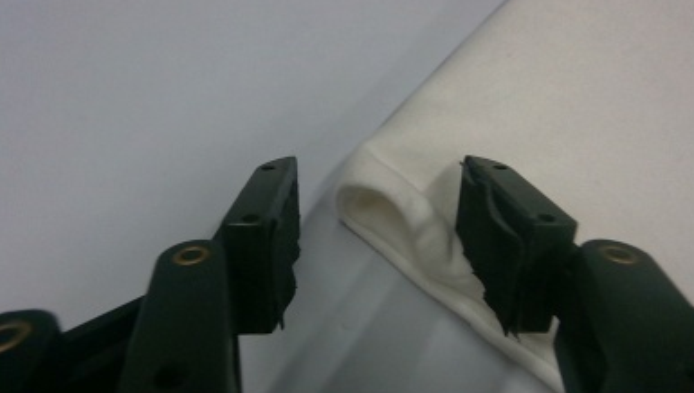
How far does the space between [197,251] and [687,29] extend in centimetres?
19.5

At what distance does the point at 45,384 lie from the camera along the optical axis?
0.053 meters

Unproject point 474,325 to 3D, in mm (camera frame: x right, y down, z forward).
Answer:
(31, 32, 95)

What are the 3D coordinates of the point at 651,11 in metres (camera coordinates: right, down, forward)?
(0.122, -0.074, 0.155)

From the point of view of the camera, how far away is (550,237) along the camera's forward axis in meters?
0.070

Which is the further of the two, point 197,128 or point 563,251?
point 197,128

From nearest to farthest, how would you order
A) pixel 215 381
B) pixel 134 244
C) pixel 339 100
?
pixel 215 381, pixel 134 244, pixel 339 100

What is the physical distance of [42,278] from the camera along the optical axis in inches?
3.83

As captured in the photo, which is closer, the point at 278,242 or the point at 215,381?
the point at 215,381

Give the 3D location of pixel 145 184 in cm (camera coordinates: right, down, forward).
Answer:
(-5.7, -0.3, 11.0)

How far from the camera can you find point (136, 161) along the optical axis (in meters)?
0.113

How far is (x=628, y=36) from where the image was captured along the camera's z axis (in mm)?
147

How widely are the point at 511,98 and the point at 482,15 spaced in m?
0.040

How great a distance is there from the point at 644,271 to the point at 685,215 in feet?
0.226

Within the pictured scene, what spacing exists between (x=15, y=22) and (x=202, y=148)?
86mm

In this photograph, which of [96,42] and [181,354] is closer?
[181,354]

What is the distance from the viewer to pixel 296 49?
134mm

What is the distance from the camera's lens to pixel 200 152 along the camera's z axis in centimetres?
11.5

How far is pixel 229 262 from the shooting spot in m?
0.073

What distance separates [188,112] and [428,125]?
0.239 feet

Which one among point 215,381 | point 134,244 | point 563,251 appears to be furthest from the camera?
point 134,244

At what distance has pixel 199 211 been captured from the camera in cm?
10.7

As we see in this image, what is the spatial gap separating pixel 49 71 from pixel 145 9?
38 millimetres
